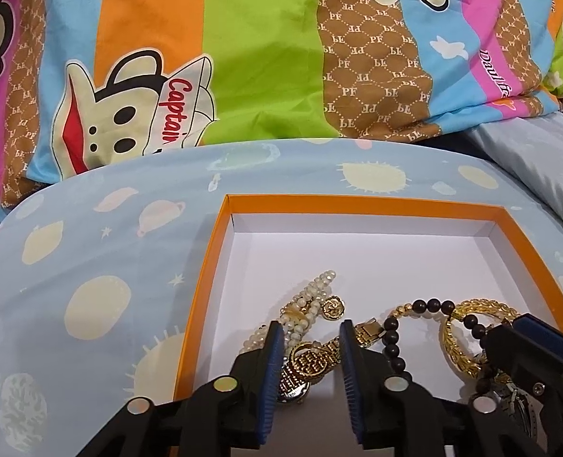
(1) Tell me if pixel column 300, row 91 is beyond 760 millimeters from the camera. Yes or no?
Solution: No.
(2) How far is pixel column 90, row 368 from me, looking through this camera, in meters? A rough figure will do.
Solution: 0.12 meters.
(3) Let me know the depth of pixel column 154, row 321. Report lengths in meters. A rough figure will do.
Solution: 0.15 meters.
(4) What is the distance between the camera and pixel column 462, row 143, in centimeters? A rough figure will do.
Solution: 34 centimeters.
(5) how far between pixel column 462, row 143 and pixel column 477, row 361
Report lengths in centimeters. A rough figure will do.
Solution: 34 centimeters.
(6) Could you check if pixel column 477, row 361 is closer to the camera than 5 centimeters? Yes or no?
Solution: No.
